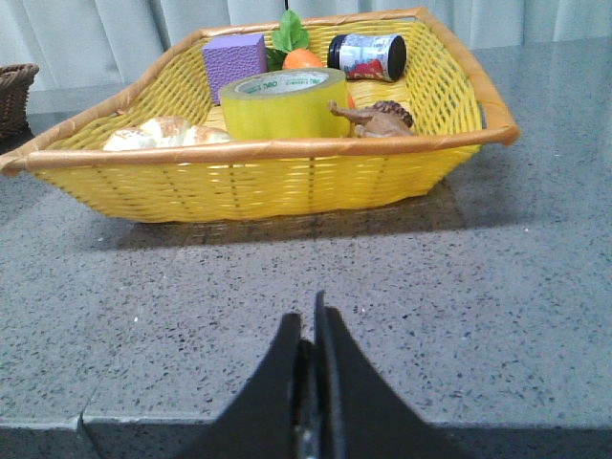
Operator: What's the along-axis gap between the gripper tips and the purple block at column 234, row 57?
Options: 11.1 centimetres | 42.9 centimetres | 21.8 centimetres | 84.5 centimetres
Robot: 42.9 centimetres
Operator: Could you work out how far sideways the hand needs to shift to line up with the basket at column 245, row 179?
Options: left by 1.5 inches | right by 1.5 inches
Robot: left by 1.5 inches
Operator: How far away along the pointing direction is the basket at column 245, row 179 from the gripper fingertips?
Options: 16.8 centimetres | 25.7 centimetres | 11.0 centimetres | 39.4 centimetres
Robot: 16.8 centimetres
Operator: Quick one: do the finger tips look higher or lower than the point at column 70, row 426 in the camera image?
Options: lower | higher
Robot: higher
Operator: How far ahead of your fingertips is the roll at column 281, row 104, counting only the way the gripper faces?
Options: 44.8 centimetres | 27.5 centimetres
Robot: 27.5 centimetres
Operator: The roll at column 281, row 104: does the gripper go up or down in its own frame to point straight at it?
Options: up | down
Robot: up
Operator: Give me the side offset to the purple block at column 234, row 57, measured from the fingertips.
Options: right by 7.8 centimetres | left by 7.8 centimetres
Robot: left by 7.8 centimetres
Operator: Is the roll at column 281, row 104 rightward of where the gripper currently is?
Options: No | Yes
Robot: No
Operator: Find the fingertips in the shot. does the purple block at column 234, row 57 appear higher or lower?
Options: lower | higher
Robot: higher
